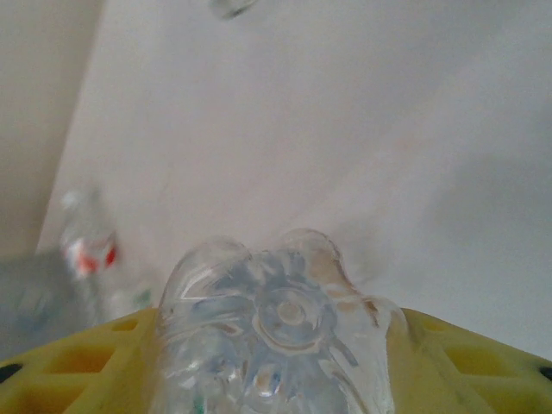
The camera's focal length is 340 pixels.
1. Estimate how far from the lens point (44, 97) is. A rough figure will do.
51 centimetres.
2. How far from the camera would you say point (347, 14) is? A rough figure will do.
23 centimetres.
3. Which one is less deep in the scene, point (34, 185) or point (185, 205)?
Point (185, 205).
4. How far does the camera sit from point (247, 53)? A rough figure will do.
29 centimetres.
